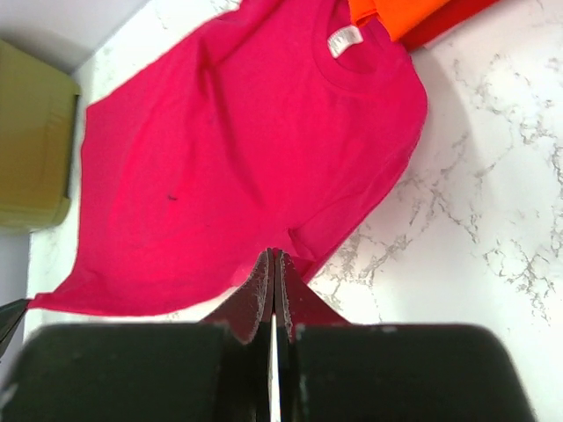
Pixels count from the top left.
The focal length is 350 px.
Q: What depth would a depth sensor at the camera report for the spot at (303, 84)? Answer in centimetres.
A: 39 centimetres.
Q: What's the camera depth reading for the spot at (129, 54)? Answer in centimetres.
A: 65 centimetres.
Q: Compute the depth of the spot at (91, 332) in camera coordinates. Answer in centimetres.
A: 3 centimetres.
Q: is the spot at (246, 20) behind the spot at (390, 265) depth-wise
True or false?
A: True.
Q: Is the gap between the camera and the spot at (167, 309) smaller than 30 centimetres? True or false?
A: False.
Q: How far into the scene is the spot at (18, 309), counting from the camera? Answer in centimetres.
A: 50 centimetres.
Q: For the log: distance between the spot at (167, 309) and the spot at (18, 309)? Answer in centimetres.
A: 24 centimetres.
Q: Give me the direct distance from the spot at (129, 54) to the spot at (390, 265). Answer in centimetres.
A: 62 centimetres.
